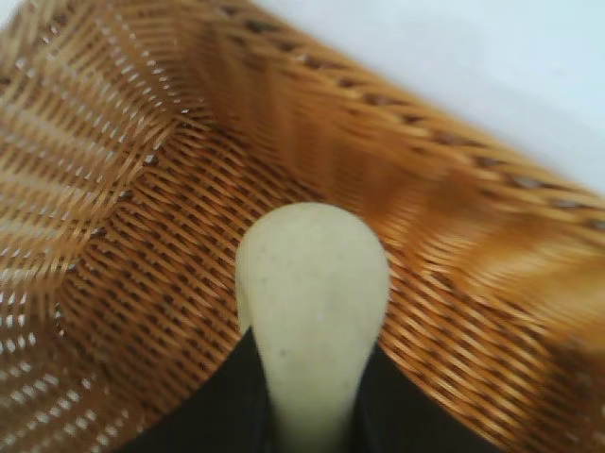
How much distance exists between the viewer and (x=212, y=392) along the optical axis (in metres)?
0.08

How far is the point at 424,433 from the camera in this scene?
6.8 centimetres

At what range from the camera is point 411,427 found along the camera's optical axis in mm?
70

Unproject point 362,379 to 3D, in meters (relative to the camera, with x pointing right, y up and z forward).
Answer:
(0.010, -0.028, 0.084)

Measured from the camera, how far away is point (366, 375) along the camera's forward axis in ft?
0.28

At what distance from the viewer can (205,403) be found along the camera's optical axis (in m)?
0.08

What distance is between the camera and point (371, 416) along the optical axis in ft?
0.24

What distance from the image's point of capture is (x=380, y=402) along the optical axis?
0.254 feet

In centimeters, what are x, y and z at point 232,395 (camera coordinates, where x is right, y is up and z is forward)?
(-1.2, -2.9, 7.8)

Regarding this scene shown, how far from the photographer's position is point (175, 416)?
72mm

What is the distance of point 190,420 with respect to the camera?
71 mm
